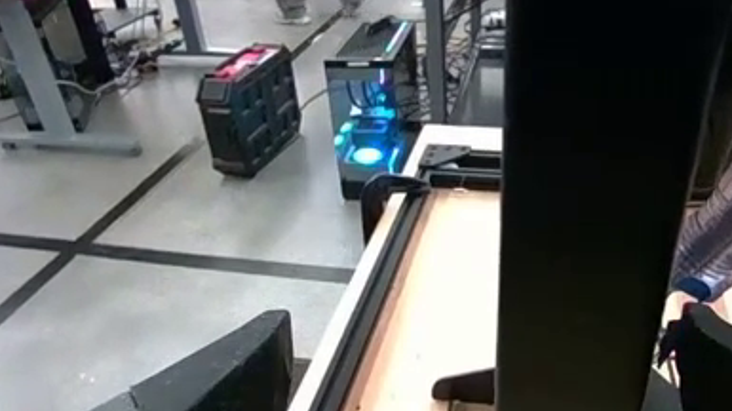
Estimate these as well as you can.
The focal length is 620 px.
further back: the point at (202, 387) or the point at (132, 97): The point at (132, 97).
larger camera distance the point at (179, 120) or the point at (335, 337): The point at (179, 120).
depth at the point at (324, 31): 3.97 m.
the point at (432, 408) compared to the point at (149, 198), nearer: The point at (432, 408).
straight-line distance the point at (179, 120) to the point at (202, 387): 3.17 m.
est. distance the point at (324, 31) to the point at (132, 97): 1.24 m.
